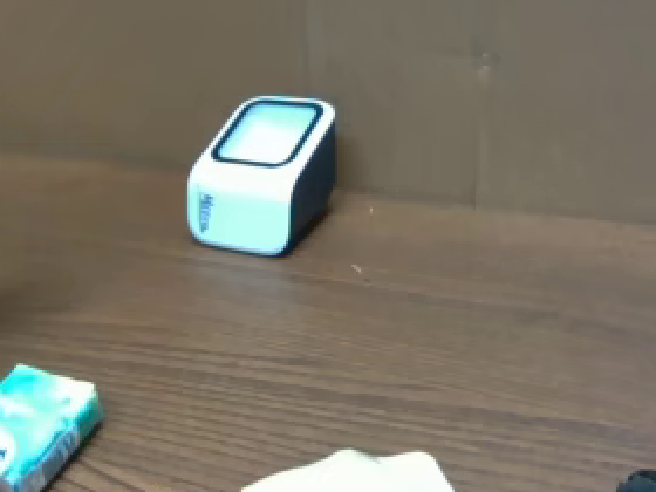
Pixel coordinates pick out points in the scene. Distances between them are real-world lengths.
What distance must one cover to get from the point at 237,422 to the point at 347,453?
0.246 ft

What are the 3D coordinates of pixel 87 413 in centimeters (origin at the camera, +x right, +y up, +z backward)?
(-12.4, -8.6, -38.3)

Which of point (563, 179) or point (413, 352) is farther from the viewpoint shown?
point (563, 179)

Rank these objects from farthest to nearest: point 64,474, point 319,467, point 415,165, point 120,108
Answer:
point 120,108, point 415,165, point 64,474, point 319,467

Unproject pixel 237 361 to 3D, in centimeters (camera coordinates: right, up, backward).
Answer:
(-5.5, -6.9, -45.3)

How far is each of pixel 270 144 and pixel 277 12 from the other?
13.4 centimetres

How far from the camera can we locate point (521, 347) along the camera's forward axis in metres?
0.459

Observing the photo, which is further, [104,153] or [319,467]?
[104,153]

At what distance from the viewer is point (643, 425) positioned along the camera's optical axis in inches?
15.55

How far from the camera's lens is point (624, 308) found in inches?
19.42

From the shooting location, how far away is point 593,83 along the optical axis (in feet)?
1.890

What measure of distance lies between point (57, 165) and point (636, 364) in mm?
595

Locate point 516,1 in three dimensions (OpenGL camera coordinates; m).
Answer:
(0.137, 0.181, -0.571)

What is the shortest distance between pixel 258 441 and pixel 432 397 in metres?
0.098

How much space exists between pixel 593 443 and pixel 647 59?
0.989ft

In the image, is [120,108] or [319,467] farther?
[120,108]

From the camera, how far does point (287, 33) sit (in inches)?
25.60

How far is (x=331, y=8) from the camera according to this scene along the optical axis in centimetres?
62.6

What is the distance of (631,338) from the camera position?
0.464 metres

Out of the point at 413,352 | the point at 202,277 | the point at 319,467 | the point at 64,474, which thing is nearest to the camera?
the point at 319,467

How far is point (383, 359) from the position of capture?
1.484ft

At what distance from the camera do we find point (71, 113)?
2.574 ft

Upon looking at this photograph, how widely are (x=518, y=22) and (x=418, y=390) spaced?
0.303m
